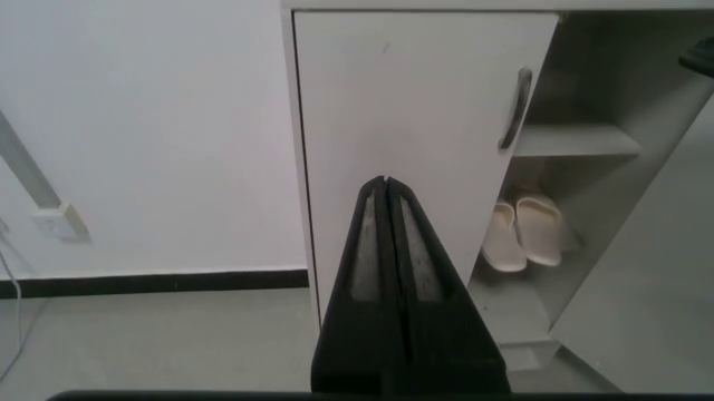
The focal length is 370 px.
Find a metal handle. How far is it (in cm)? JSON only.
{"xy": [524, 72], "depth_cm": 34.4}
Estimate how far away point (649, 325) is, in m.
0.553
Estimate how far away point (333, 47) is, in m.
0.319
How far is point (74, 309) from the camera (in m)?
0.876
